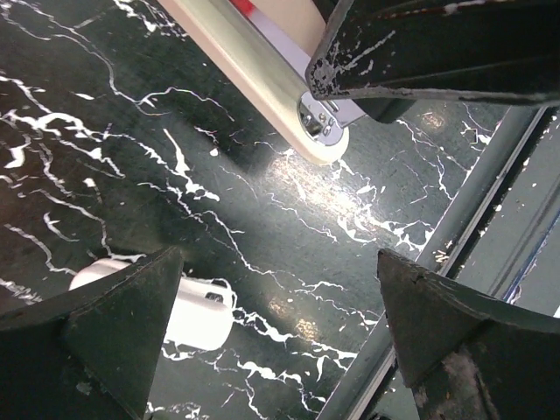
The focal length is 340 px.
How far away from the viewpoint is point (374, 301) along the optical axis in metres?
0.298

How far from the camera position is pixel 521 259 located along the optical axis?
32.4 cm

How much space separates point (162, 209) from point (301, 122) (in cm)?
14.2

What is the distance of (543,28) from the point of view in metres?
0.077

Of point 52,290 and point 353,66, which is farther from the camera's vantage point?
point 52,290

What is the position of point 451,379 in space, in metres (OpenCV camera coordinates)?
(0.043, 0.042, 0.085)

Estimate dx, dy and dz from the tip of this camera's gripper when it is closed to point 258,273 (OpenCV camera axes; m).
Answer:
(-0.016, 0.029, 0.125)

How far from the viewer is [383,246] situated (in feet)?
0.966

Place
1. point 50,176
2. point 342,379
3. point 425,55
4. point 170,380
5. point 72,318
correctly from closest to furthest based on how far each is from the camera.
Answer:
point 72,318, point 425,55, point 50,176, point 170,380, point 342,379

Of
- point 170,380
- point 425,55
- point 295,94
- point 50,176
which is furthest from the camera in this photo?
point 170,380

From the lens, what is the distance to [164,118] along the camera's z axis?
0.811ft

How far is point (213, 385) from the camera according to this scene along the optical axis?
27.6cm

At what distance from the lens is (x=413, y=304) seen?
0.110 m

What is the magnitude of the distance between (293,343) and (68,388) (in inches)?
9.16

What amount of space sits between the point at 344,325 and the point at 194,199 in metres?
0.165

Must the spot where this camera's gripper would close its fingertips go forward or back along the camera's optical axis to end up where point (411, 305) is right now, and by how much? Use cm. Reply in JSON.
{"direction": "back", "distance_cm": 3.9}

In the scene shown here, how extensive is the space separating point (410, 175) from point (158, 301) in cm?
23.9

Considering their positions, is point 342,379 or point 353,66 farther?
point 342,379

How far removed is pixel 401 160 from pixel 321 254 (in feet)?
0.343

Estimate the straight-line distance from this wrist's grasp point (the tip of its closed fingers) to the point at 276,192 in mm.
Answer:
126

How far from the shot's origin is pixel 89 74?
0.234 m

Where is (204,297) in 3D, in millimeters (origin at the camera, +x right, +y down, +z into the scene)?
(-52, 57, 229)

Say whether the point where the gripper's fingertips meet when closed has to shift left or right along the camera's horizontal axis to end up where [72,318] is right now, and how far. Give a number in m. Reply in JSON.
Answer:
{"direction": "left", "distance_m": 0.044}

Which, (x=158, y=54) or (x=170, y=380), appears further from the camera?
(x=170, y=380)

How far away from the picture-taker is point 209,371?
0.274m

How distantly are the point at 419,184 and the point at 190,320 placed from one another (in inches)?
8.51

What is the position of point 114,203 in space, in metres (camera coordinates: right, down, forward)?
(-0.121, -0.007, 0.246)
